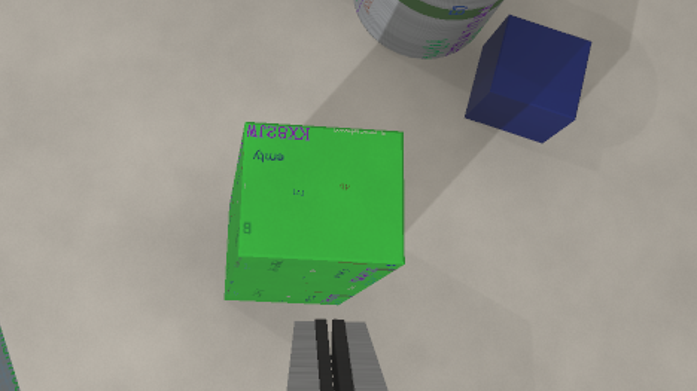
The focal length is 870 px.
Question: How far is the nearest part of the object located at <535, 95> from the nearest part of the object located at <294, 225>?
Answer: ~3.0 in

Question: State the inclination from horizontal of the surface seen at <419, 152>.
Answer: ~0 degrees

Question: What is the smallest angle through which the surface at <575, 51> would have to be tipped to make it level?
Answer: ~0 degrees

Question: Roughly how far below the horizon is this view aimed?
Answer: ~74 degrees

